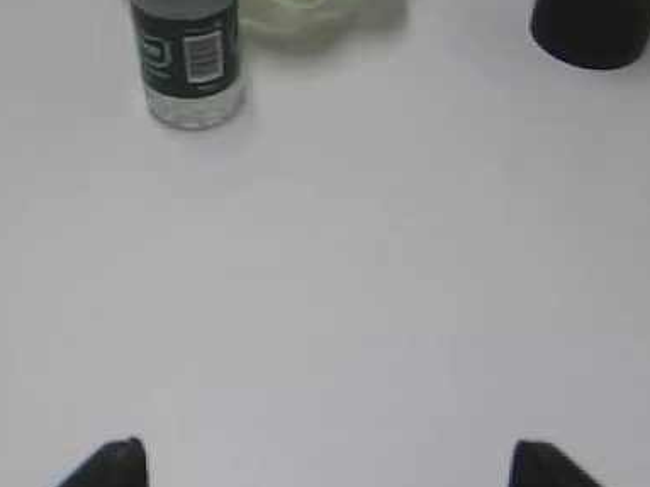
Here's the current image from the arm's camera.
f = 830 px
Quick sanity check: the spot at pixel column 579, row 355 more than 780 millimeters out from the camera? No
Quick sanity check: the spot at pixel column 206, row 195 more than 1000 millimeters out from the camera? No
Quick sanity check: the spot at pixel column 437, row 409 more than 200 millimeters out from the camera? Yes
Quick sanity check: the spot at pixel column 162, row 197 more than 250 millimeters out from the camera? Yes
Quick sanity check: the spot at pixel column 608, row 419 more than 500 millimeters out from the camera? No
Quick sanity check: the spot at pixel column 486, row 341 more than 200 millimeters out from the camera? Yes
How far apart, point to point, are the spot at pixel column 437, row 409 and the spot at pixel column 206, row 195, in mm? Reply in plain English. Best guess: 173 millimeters.
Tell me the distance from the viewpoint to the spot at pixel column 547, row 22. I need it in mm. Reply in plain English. Approximately 556 millimeters.
